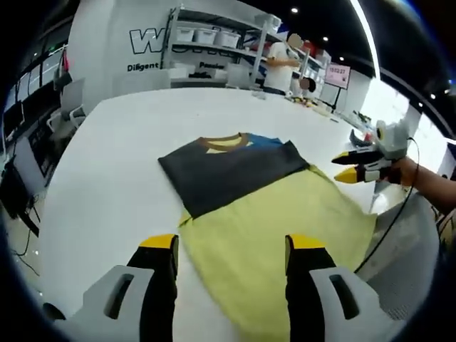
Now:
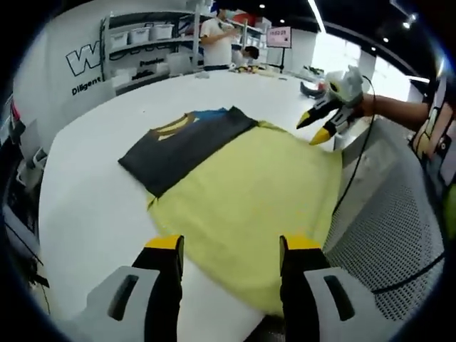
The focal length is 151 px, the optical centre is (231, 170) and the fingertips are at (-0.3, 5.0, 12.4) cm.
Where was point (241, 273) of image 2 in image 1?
[257, 320]
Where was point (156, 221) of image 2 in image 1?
[185, 244]
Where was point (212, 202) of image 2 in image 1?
[247, 241]
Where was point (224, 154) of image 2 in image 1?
[271, 191]
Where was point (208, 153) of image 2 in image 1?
[256, 186]
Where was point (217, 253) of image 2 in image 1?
[239, 296]
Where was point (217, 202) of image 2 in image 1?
[252, 243]
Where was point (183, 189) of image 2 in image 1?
[222, 218]
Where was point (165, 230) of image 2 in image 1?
[192, 257]
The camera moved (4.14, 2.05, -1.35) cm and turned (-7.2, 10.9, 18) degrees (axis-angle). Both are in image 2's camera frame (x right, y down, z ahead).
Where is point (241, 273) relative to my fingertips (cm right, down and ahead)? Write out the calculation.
Match in image 1: (257, 320)
Lens distortion: too large to triangulate
Depth by eye ≈ 14.5 cm
Right of the camera ≈ 1.1 cm
Down from the camera ≈ 11.9 cm
Offset = (right, down, depth) - fingertips = (1.1, 11.9, 14.5) - (-0.3, 5.0, 12.4) = (1.4, 6.9, 2.1) cm
Would closing now pinch that exact spot? no
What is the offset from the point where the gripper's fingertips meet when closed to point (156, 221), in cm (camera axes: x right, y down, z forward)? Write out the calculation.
Match in image 1: (185, 244)
Lens distortion: too large to triangulate
Depth by eye ≈ 18.3 cm
Right of the camera ≈ -10.4 cm
Down from the camera ≈ 7.1 cm
Offset = (right, down, depth) - fingertips = (-10.4, 7.1, 18.3) - (-0.3, 5.0, 12.4) = (-10.1, 2.1, 5.9) cm
Would closing now pinch that exact spot? no
